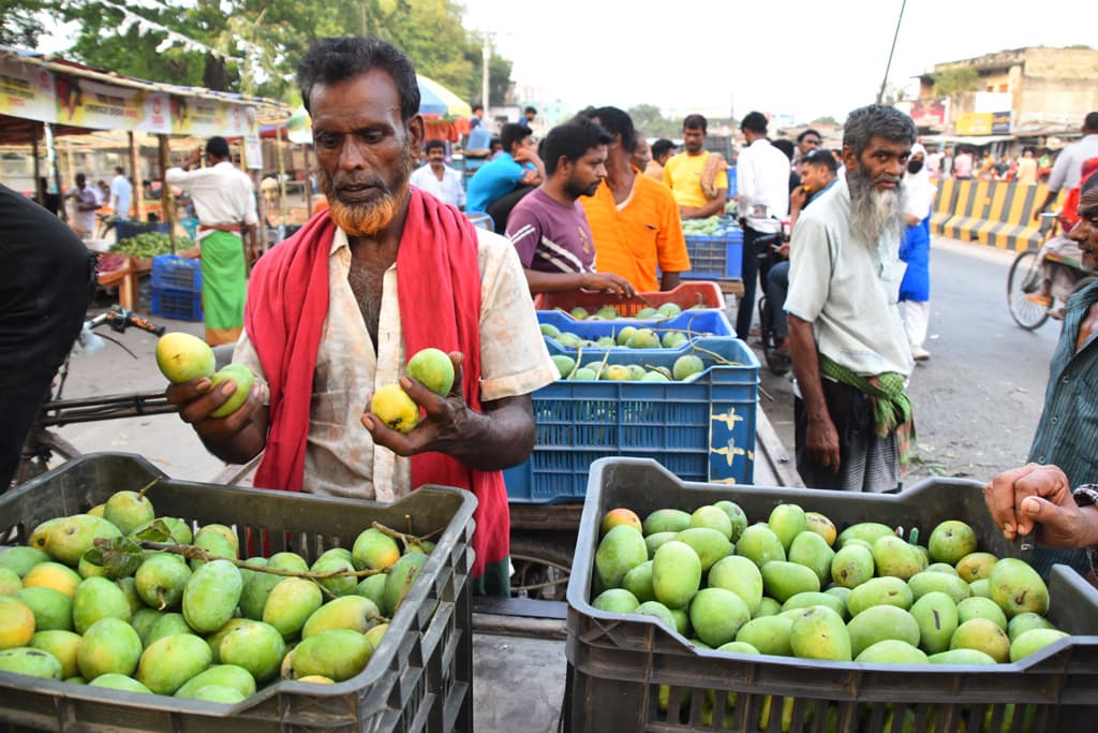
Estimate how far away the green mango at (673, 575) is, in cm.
154.9
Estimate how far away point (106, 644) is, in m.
1.307
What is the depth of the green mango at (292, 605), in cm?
144.7
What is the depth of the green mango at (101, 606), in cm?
140.9
